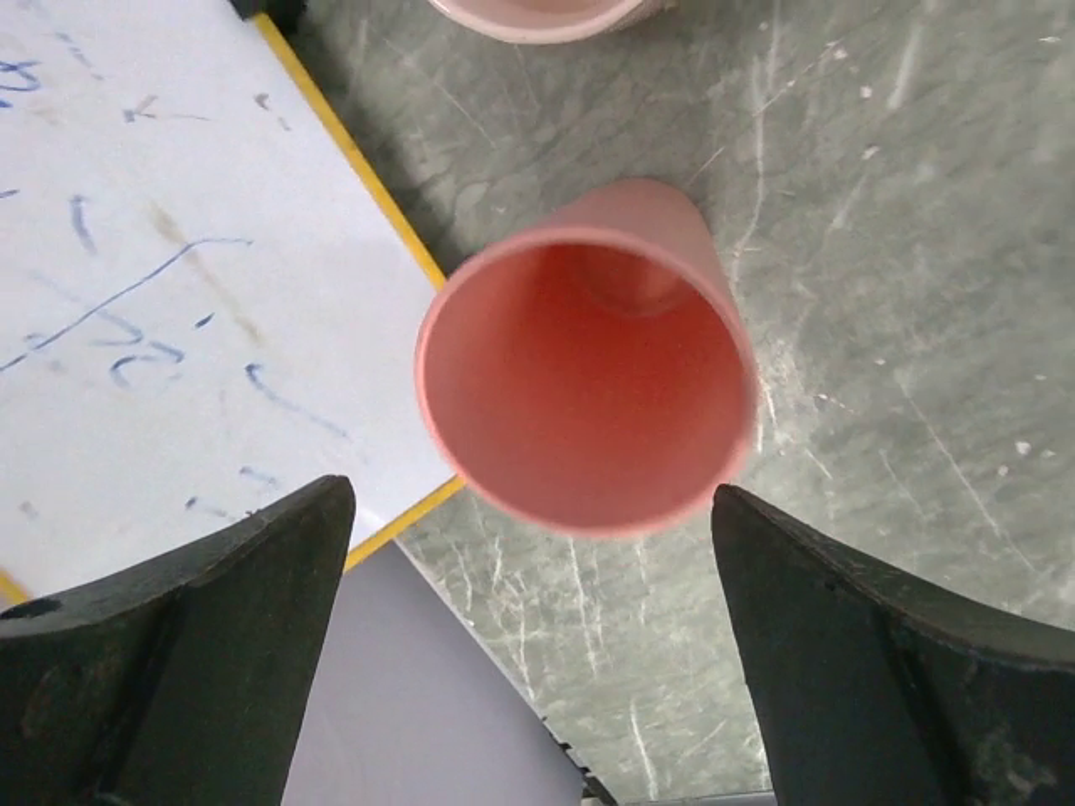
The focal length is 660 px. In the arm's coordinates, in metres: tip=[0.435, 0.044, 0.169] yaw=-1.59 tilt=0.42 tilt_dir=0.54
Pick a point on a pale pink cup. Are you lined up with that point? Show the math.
Pale pink cup: at (588, 376)
Going straight down, the gripper lands at: (630, 278)
Offset right in the image: about -0.007 m
Offset up in the image: about -0.021 m
Image right, in the arm's axes = (cos(yaw), sin(yaw)) = (cos(-1.59), sin(-1.59)) = (-0.019, -1.000)
Image up, in the arm's axes = (-sin(yaw), cos(yaw)) = (1.000, -0.019)
Move = offset right * image right + offset up * image up = -0.007 * (-0.019, -1.000) + (-0.021) * (1.000, -0.019) = (-0.021, 0.007) m
Goal = tip + move = (0.435, 0.044) + (-0.021, 0.007) = (0.414, 0.051) m
Distance to move = sqrt((-0.021)^2 + 0.007^2) = 0.022 m
Lined up (within 0.02 m)? 0.022 >= 0.02, so no
